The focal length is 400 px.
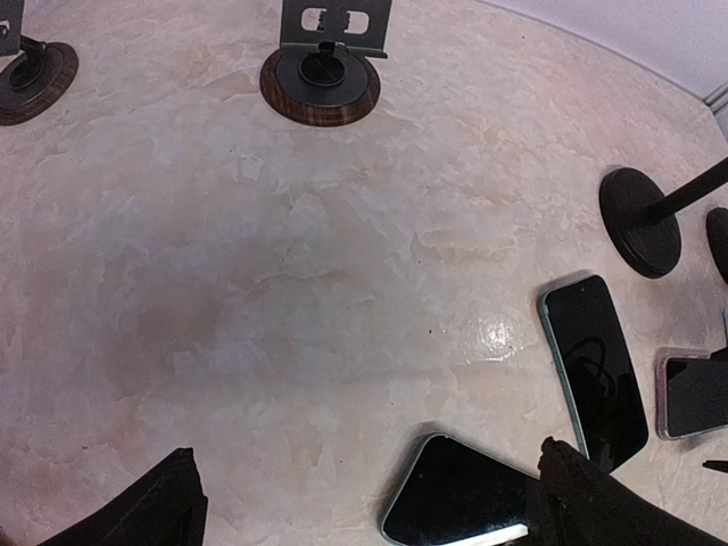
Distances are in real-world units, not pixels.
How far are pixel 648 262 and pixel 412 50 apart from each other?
28.6 centimetres

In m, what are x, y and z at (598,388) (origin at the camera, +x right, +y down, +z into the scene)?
(0.169, 0.083, 0.250)

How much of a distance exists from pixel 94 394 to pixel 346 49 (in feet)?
0.854

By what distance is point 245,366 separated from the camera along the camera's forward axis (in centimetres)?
21.2

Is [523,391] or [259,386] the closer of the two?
[259,386]

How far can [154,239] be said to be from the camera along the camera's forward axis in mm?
222

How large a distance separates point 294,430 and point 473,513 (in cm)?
11.8

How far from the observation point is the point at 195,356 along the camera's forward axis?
20.7cm

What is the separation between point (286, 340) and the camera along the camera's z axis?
222 millimetres

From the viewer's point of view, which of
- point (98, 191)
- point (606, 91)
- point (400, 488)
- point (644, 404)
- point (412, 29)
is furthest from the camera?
point (606, 91)

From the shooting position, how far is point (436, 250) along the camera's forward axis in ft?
0.860

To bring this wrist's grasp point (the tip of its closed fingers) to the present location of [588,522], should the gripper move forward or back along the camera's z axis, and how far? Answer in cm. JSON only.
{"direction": "back", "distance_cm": 2.7}

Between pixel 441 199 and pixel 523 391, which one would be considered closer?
pixel 523 391

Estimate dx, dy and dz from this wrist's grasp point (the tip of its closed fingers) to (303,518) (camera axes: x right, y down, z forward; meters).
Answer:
(-0.035, 0.084, 0.097)

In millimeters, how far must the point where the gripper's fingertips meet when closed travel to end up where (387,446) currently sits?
130

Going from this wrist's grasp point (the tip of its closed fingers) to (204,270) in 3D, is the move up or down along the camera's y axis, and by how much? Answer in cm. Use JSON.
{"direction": "up", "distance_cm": 5.3}

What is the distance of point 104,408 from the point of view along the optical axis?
0.603 ft

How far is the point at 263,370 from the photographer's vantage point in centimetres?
21.4

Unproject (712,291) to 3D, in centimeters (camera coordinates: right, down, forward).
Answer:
(39.2, 2.0, 33.4)

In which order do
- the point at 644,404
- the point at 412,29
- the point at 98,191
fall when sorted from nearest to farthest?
the point at 98,191
the point at 644,404
the point at 412,29

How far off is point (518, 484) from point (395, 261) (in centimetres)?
16.3

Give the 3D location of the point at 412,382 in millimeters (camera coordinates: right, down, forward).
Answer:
(28, 64, 230)

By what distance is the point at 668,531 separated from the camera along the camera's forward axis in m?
0.047

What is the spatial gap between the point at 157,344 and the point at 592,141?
41.2 centimetres

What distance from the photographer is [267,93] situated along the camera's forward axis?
26.8cm

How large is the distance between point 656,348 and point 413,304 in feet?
0.773

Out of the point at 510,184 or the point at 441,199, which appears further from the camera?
the point at 510,184
